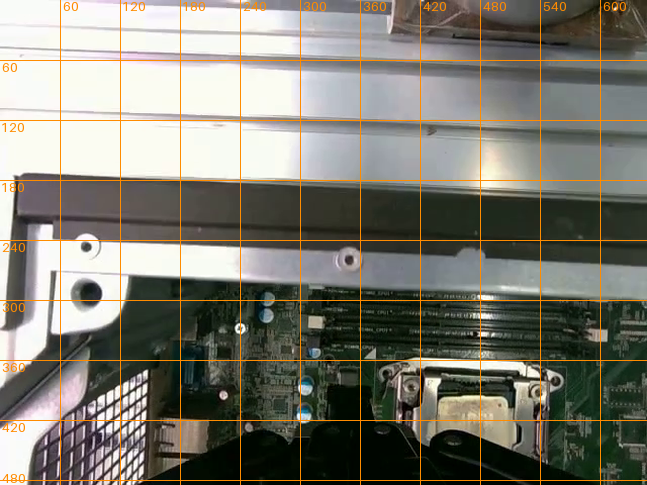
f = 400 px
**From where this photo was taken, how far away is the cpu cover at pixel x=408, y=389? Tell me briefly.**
21.6 cm or so.

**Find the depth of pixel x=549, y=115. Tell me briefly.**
25.6 cm, roughly.

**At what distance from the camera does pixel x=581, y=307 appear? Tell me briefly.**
The camera is 21.2 cm from pixel x=581, y=307.

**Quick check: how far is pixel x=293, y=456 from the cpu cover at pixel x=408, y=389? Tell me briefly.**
I get 12.9 cm.

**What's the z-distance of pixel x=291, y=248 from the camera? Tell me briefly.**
7.6 cm.

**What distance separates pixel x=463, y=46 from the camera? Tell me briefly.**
Approximately 25.4 cm.

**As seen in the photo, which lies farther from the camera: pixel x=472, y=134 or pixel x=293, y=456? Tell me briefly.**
Pixel x=472, y=134 sits farther back.

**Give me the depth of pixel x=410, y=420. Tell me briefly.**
I'd estimate 21.5 cm.

